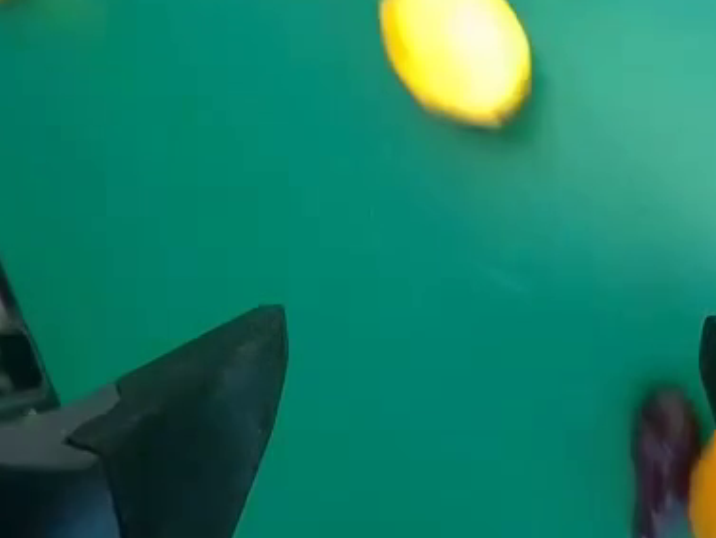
Suppose the dark purple eggplant leans over sideways onto the lemon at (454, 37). Which side of the dark purple eggplant should be propped, left or right, camera's view? left
If you cropped rows off the top of the photo one at a time, which of the lemon or the dark purple eggplant would disappear first? the lemon
Cropping away the half of the image without the dark purple eggplant, which half would be kept, left or right? right
Would a line sliding down from the top of the photo reach the dark purple eggplant before the lemon? no
